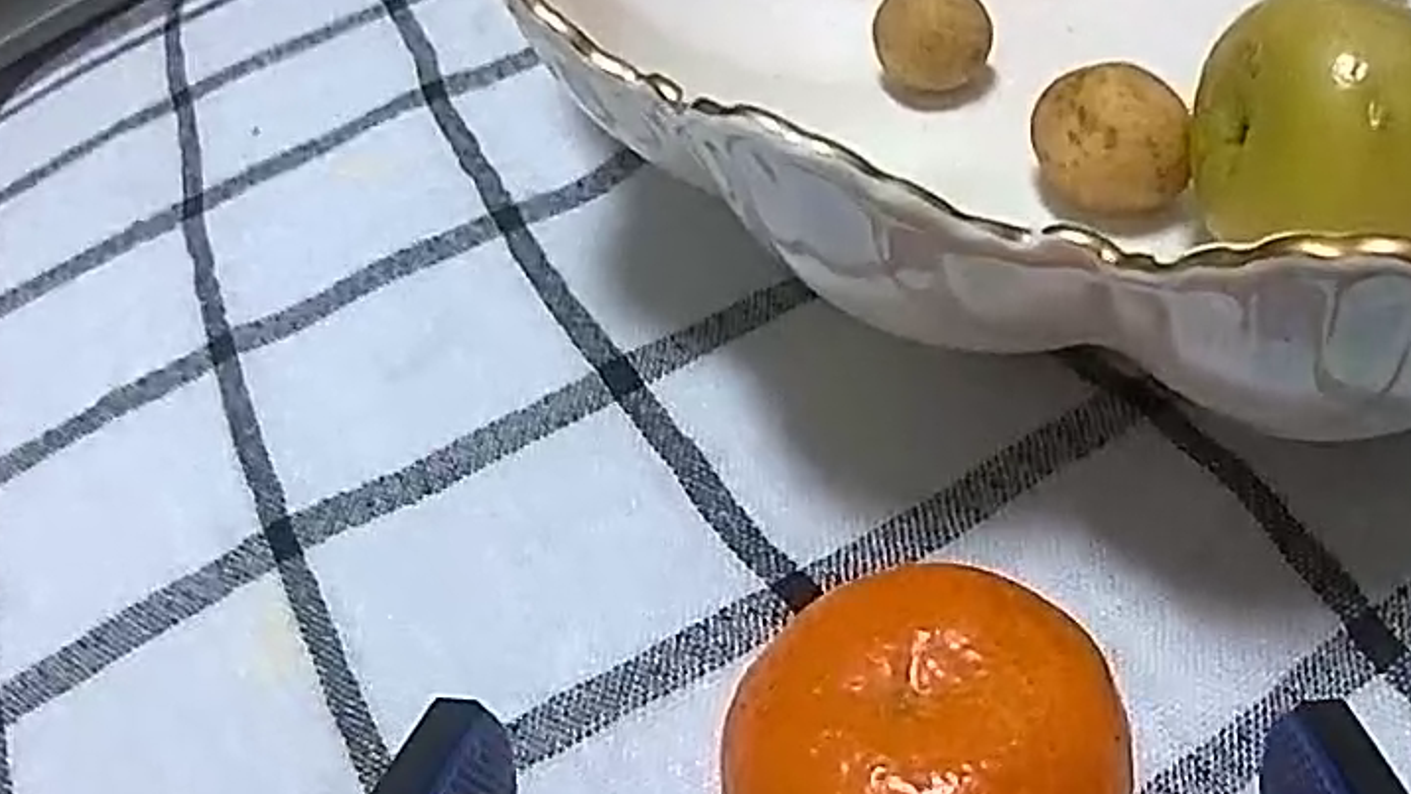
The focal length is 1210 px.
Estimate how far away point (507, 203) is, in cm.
22.6
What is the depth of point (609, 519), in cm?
17.4
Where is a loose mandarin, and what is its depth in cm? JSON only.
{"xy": [927, 769], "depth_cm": 11.2}
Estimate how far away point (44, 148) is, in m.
0.261
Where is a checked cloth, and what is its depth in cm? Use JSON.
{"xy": [152, 320], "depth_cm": 21.0}
